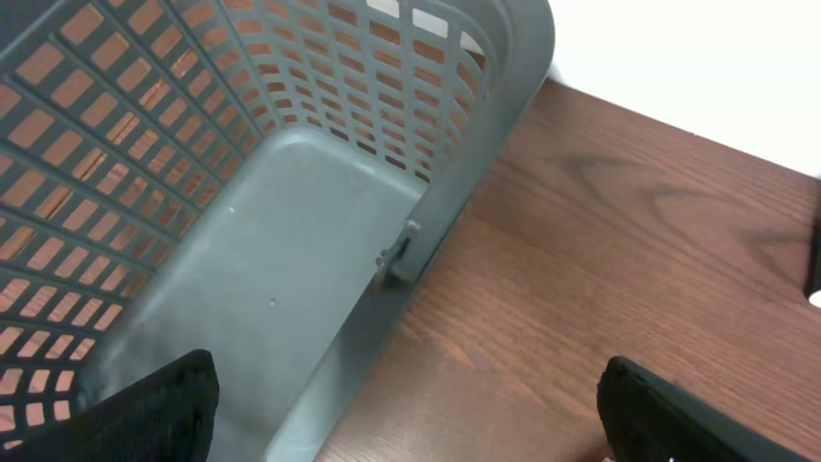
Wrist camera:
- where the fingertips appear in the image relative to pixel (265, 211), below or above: below
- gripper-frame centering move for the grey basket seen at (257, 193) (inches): 6.8 to the left; 3.6 down
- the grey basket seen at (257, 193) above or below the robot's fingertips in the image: above
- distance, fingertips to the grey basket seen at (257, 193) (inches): 16.1
